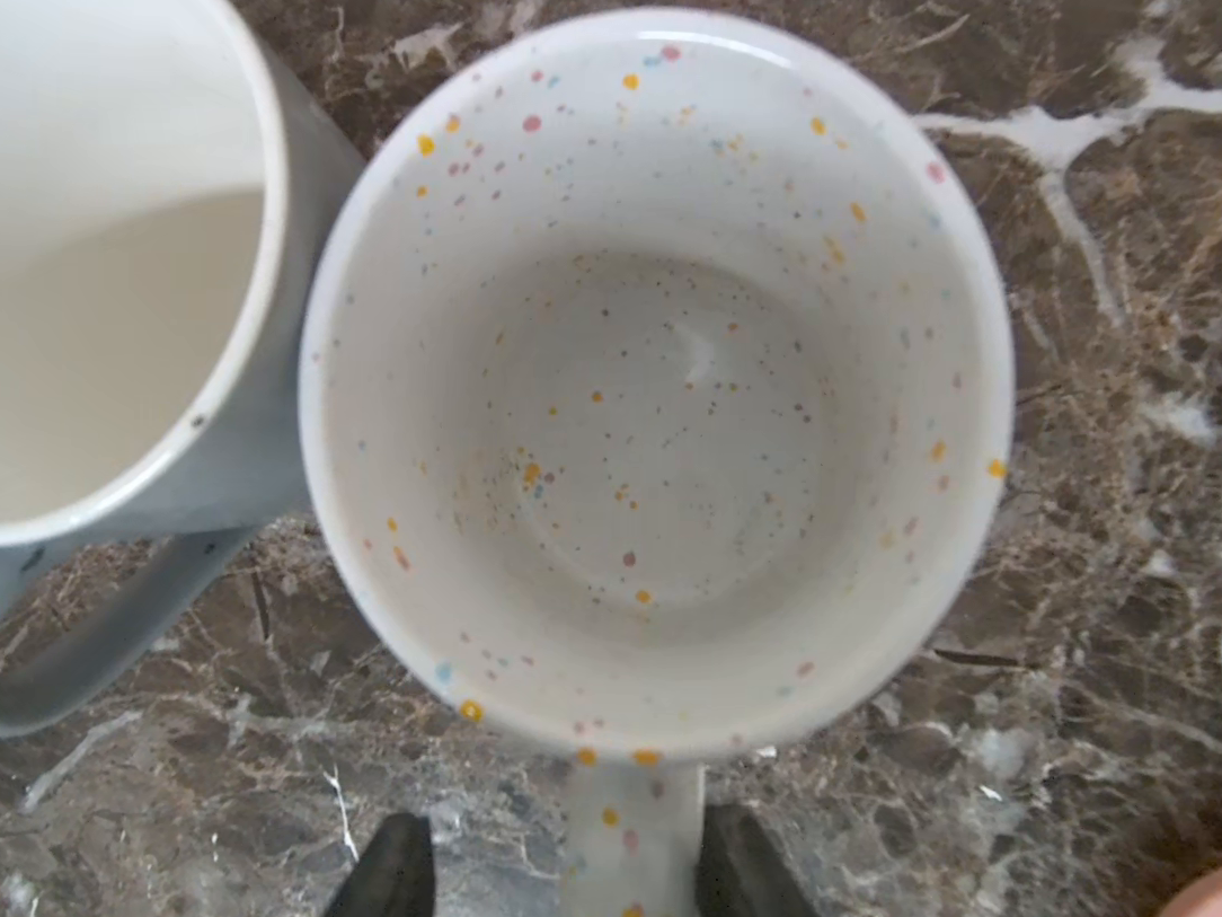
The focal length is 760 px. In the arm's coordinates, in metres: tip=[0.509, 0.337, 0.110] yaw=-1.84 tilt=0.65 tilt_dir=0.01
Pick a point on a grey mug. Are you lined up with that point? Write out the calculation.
Grey mug: at (24, 239)
Spot straight below the gripper: (564, 835)
Offset right in the image ≈ -0.098 m
Offset up in the image ≈ 0.086 m
Image right, in the arm's axes = (cos(yaw), sin(yaw)) = (cos(-1.84), sin(-1.84)) = (-0.266, -0.964)
Image up, in the arm's axes = (-sin(yaw), cos(yaw)) = (0.964, -0.266)
Move = offset right * image right + offset up * image up = -0.098 * (-0.266, -0.964) + 0.086 * (0.964, -0.266) = (0.109, 0.072) m
Target = tip + move = (0.509, 0.337) + (0.109, 0.072) = (0.618, 0.409) m
Length of the move = sqrt(0.109^2 + 0.072^2) = 0.131 m
Lined up (within 0.02 m)? 0.131 >= 0.02, so no
